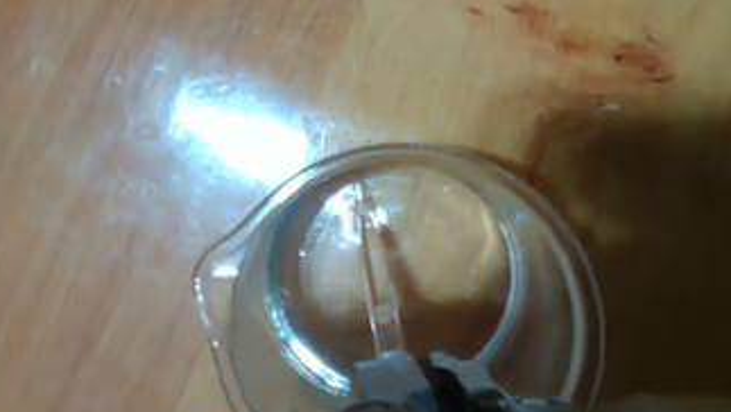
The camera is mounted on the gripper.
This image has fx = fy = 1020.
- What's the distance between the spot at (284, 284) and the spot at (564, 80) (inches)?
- about 4.2 in
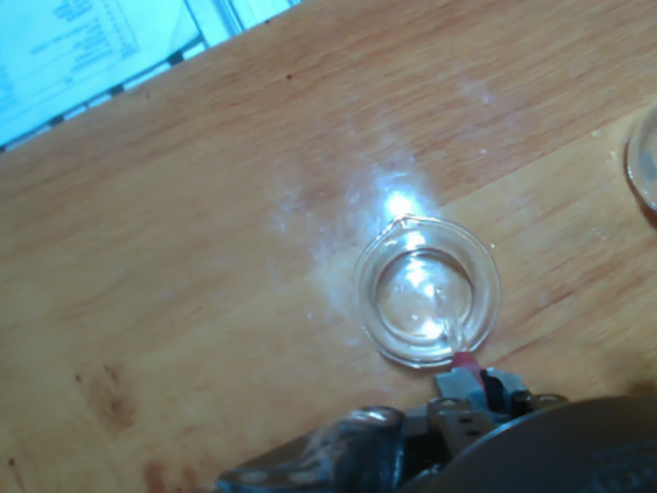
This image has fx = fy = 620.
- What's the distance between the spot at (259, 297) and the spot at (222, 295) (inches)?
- about 0.9 in
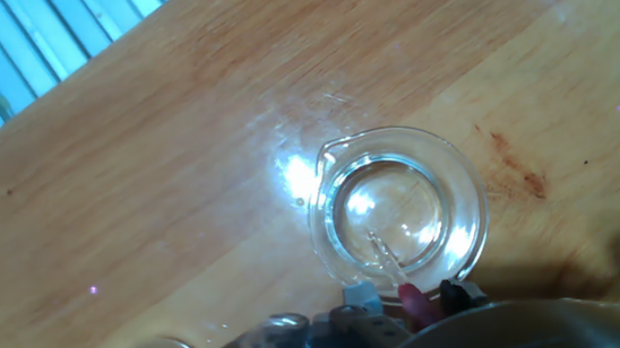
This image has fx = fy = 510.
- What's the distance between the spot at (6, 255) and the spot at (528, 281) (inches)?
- about 13.4 in
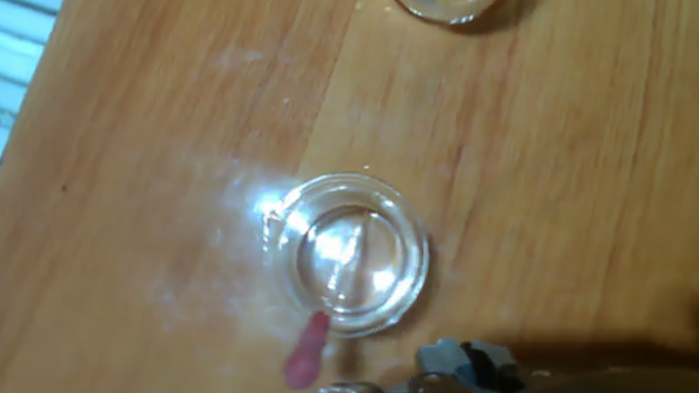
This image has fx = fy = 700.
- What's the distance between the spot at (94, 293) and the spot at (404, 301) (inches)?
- about 6.8 in
